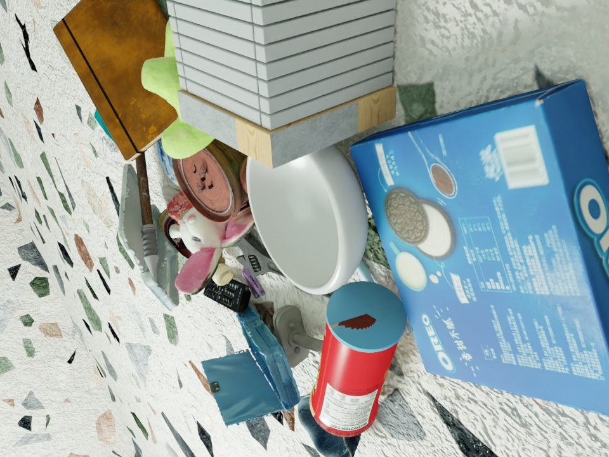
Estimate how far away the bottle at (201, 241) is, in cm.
95.2
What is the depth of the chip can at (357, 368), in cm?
66.1
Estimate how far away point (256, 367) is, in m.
0.800
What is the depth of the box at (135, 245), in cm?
96.4
